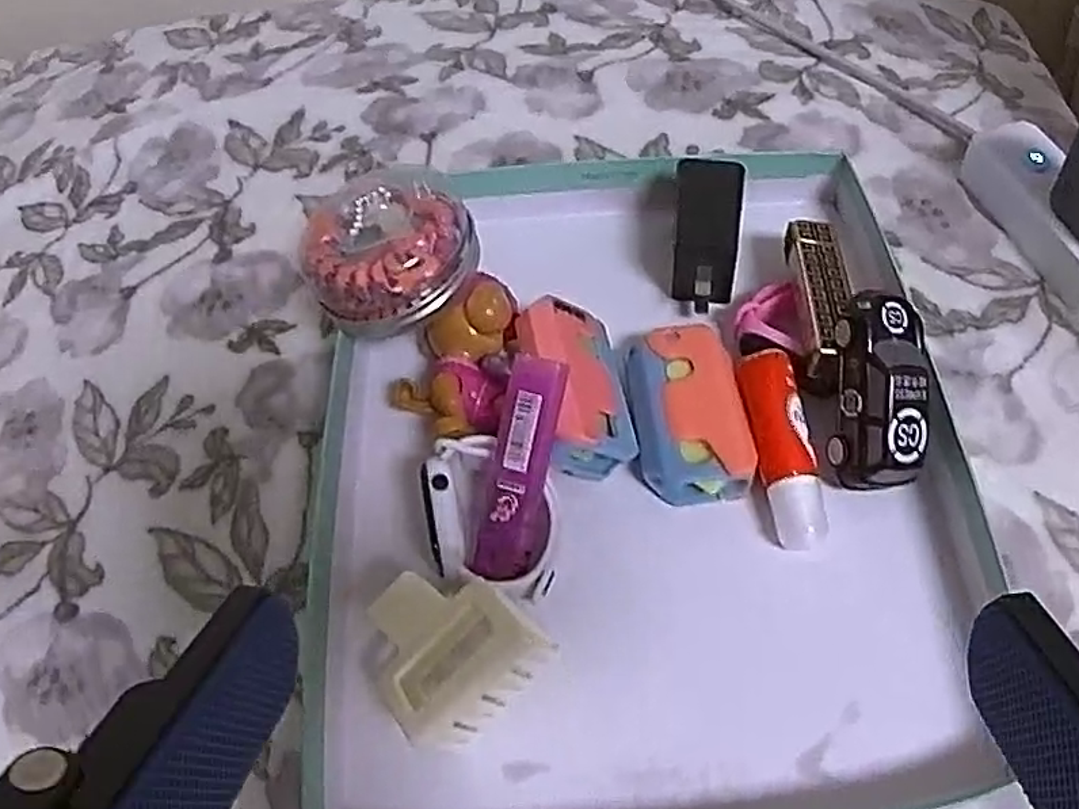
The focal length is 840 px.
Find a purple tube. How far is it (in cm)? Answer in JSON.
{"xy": [517, 474], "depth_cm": 27.8}
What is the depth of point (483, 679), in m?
0.231
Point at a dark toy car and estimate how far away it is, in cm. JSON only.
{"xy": [877, 396], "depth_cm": 28.6}
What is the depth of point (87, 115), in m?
0.489
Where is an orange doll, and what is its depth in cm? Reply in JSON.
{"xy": [468, 362], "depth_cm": 31.9}
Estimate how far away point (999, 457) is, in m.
0.320
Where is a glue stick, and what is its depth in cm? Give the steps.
Location: (781, 447)
Endpoints: (762, 348), (801, 550)
Span in pixels = sqrt((801 - 762)^2 + (550 - 348)^2) = 206 px
Physical span: about 7.7 cm
Distance from the camera = focal length * physical span / span in pixels = 840 * 7.7 / 206 = 31.4 cm
